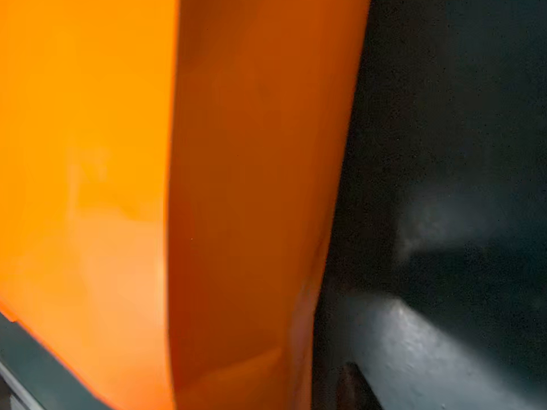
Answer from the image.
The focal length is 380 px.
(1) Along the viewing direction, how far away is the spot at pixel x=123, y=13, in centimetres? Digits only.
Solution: 4.5
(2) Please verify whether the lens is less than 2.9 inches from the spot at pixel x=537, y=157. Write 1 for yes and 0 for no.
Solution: 0
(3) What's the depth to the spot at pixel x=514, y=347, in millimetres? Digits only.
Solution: 105
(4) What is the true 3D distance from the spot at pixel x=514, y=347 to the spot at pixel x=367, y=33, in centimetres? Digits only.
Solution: 8.8
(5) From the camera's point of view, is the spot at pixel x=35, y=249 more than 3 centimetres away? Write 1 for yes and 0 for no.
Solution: 1
